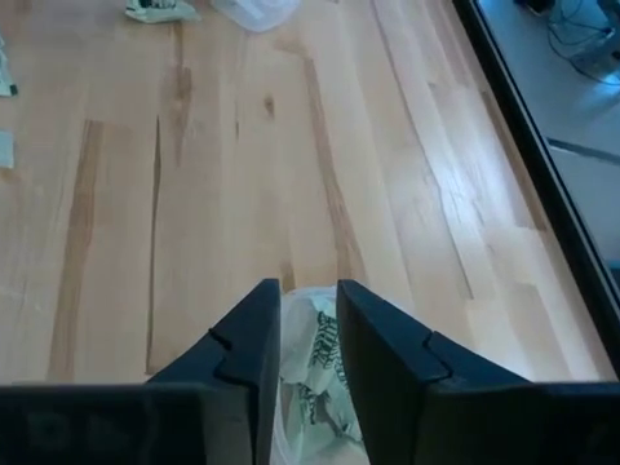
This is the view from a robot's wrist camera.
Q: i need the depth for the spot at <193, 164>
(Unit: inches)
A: approximately 10.5 inches
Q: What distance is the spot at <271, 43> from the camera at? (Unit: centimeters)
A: approximately 35.8 centimeters
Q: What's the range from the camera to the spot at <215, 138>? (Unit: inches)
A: approximately 11.2 inches
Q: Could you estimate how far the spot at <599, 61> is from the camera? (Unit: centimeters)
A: approximately 290.2 centimeters
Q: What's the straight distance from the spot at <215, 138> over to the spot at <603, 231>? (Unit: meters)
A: approximately 2.222 meters
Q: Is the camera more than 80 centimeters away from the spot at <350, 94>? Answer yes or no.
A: no
